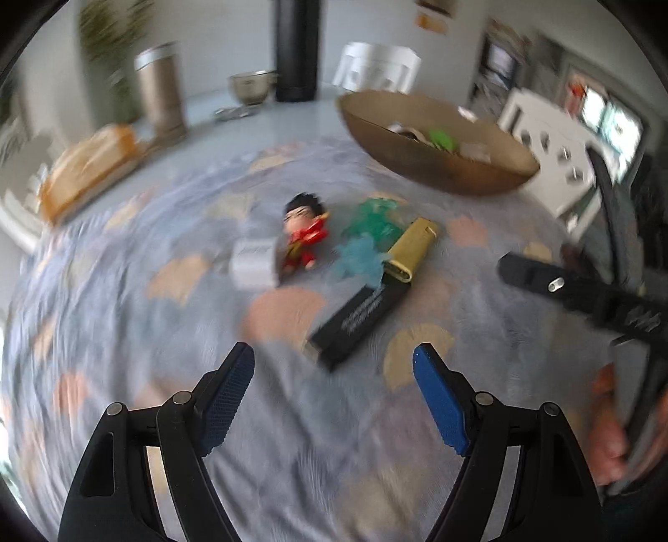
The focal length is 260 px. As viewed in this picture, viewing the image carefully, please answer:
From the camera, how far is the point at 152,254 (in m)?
0.186

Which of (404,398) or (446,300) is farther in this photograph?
(446,300)

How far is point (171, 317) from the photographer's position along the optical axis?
0.501 feet

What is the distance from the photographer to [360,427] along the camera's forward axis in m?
0.120

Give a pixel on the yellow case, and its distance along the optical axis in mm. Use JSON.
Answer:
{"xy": [411, 249], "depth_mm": 173}

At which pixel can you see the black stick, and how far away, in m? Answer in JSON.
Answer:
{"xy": [357, 319], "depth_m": 0.148}

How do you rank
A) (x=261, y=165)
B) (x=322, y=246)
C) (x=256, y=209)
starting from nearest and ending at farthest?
1. (x=322, y=246)
2. (x=256, y=209)
3. (x=261, y=165)

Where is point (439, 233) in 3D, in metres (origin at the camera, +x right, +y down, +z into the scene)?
(0.099, -0.041, 0.217)

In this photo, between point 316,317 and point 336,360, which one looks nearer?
point 336,360

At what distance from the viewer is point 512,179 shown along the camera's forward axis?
183mm

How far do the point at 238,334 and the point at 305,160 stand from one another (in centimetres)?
22.4

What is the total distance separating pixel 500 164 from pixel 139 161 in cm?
54.4

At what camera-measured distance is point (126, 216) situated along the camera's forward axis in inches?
8.51

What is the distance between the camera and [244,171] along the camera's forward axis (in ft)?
0.873

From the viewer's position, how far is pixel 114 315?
0.146 meters

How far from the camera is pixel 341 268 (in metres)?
0.186

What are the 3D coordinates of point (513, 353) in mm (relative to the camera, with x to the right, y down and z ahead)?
(132, 54, 146)

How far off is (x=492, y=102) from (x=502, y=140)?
4131 millimetres

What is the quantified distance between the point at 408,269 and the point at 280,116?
0.413m
